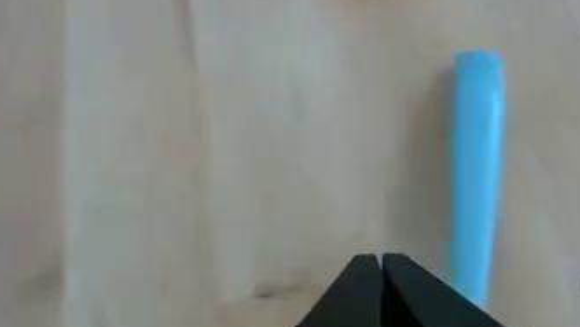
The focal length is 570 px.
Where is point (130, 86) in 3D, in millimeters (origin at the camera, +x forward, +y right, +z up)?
(194, -52, 25)

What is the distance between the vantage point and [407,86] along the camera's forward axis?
0.575 ft

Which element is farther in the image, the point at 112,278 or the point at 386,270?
the point at 112,278

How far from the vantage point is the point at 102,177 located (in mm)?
182

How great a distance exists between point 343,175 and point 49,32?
12.0 centimetres

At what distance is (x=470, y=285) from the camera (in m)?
0.146

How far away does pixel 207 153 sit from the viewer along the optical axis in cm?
17.8

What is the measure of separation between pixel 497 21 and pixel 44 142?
15.1 centimetres

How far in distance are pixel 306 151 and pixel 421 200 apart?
3.8 centimetres

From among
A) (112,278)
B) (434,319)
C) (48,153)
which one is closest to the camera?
(434,319)

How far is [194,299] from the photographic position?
0.525ft

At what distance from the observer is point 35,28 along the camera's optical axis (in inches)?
8.34

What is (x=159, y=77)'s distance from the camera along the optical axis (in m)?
0.194

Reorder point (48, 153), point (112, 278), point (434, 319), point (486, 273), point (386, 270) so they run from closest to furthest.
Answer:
point (434, 319)
point (386, 270)
point (486, 273)
point (112, 278)
point (48, 153)

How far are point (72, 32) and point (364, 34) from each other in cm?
10.3

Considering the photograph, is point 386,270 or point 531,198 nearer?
point 386,270

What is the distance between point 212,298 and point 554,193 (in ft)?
0.328

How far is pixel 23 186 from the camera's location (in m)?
0.186

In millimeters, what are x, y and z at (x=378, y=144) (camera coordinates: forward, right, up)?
(169, 27, 6)

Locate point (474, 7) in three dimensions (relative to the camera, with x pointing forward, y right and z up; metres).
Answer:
(0.183, 0.060, 0.051)

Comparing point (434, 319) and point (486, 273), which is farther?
point (486, 273)

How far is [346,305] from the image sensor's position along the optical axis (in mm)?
81

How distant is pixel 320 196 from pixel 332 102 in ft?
0.103
